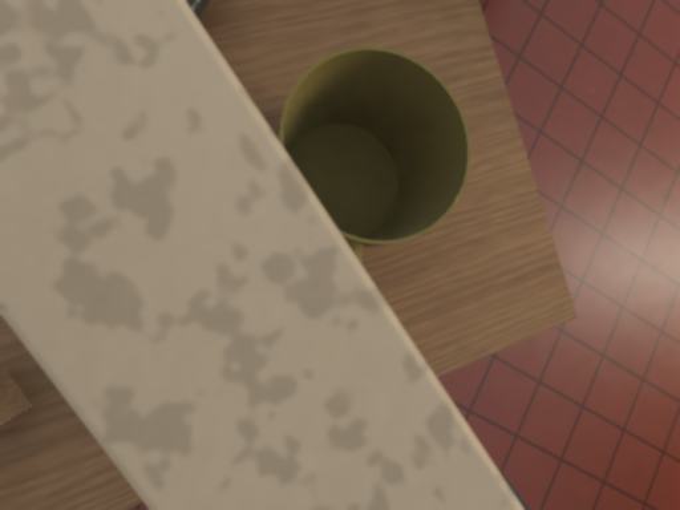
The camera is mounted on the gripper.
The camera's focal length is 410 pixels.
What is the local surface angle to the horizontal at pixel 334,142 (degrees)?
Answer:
0°
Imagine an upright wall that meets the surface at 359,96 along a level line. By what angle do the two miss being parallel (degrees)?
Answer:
6°
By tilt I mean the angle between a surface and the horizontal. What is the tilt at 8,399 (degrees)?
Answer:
90°
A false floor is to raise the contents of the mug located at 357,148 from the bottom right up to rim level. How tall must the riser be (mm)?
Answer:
57 millimetres
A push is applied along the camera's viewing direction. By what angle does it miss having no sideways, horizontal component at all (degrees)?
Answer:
13°
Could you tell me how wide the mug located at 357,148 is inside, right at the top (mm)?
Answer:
69 millimetres
